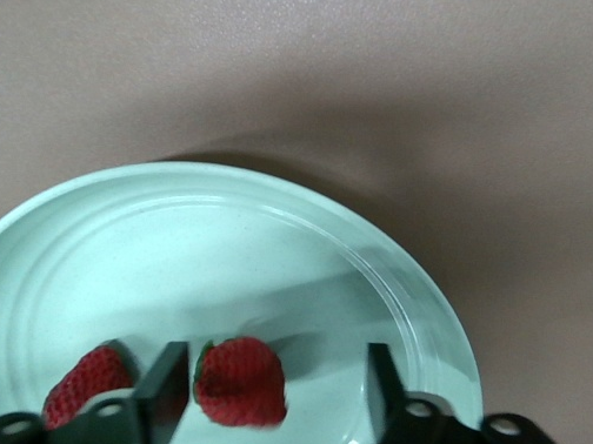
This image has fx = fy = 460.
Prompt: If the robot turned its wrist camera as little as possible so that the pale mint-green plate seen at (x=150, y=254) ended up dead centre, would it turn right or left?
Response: Left.

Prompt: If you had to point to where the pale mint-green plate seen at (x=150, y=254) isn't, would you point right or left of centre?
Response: Right.

